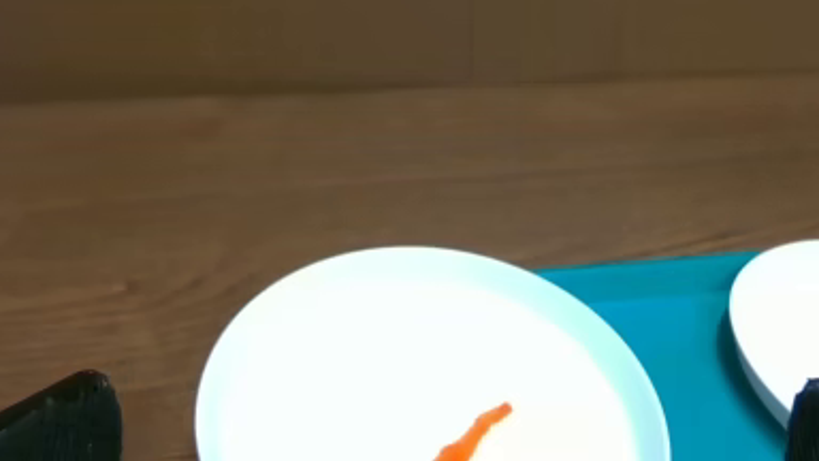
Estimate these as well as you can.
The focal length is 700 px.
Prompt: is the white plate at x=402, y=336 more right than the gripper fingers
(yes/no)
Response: no

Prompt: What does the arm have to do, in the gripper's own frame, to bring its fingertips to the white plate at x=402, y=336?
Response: left by 0.025 m; down by 0.143 m; forward by 0.186 m

